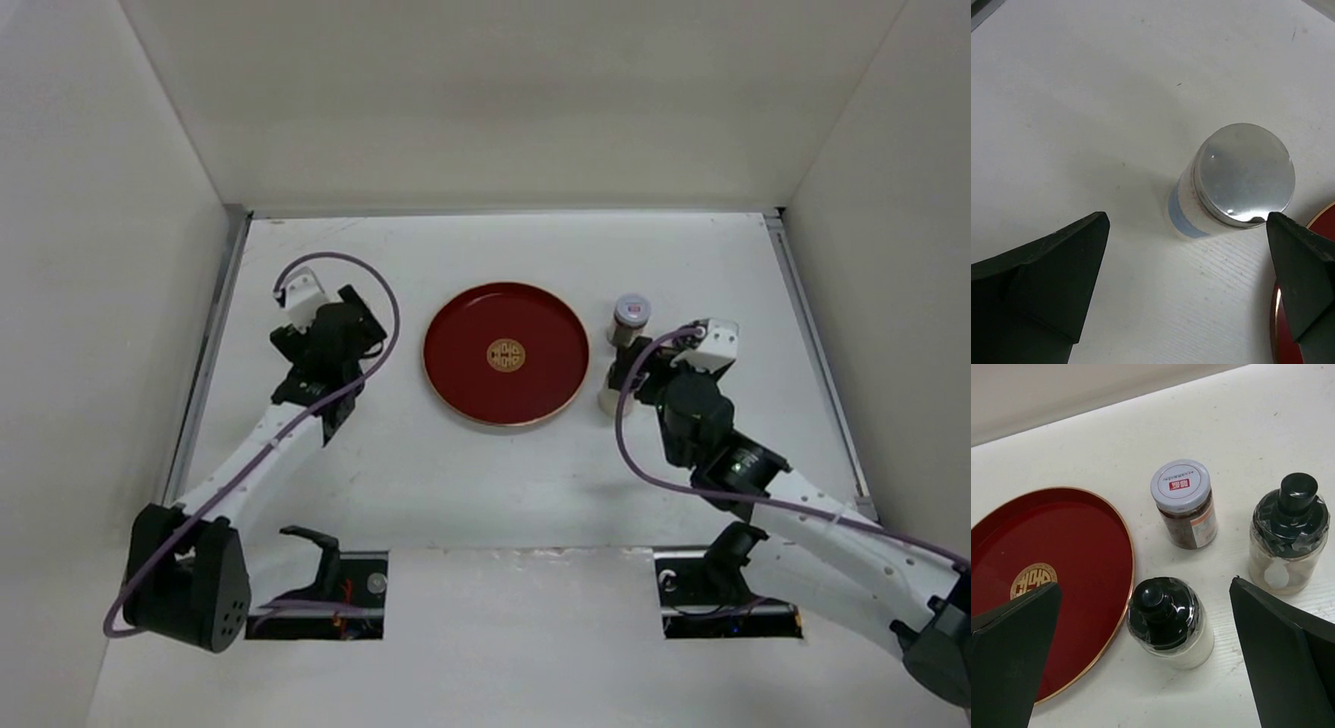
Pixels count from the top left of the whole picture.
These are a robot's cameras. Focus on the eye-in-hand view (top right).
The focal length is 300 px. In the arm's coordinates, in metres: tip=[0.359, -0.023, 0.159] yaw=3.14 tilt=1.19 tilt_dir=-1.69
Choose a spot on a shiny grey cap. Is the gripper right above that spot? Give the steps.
Shiny grey cap: at (1243, 175)
Where the gripper would land: (1151, 245)
Gap right in the picture: about 0.030 m
Gap up in the picture: about 0.025 m
Picture right, in the arm's axes = (cos(yaw), sin(yaw)) = (cos(3.14), sin(3.14)) = (-1.000, 0.002)
Picture up, in the arm's axes = (-sin(yaw), cos(yaw)) = (-0.002, -1.000)
Move = gap right * picture right + gap up * picture up = 0.030 * (-1.000, 0.002) + 0.025 * (-0.002, -1.000) = (-0.030, -0.025) m
Goal = tip + move = (0.359, -0.023) + (-0.030, -0.025) = (0.329, -0.048) m
Length of the move = sqrt((-0.030)^2 + (-0.025)^2) = 0.039 m
Lined up (within 0.02 m)? 0.039 >= 0.02, so no
